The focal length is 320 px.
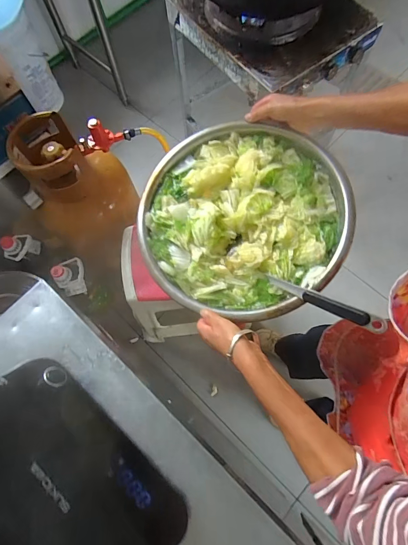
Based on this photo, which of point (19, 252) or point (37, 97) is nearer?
point (19, 252)

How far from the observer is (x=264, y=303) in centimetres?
52.6

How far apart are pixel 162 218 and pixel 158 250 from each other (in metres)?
0.063

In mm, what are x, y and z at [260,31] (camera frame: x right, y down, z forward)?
(156, -669, 902)

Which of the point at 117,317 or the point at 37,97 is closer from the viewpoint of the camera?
the point at 117,317

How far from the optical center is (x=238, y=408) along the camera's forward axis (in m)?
1.164

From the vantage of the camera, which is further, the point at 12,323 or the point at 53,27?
the point at 53,27

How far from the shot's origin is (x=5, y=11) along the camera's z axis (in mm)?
1135

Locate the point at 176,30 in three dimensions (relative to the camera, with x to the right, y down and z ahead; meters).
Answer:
(-0.088, -0.773, 1.038)

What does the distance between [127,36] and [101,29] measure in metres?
0.224

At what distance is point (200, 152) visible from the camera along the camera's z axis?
0.624 metres

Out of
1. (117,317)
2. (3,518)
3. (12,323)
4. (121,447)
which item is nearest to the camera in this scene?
(3,518)

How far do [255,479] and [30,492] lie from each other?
78.7cm

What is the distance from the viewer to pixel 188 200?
0.610 metres

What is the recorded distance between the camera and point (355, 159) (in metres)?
1.522

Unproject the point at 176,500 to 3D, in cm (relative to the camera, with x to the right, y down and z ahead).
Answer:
(-3.8, 30.9, 44.0)

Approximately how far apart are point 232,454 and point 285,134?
960mm

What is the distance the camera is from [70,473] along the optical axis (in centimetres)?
43.2

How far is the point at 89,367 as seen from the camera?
50.7 cm

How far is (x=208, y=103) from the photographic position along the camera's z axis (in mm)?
1418

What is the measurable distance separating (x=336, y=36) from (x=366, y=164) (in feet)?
2.395

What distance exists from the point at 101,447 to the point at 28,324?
9.00 inches

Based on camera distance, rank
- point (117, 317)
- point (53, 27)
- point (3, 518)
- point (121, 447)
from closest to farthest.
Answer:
point (3, 518), point (121, 447), point (117, 317), point (53, 27)
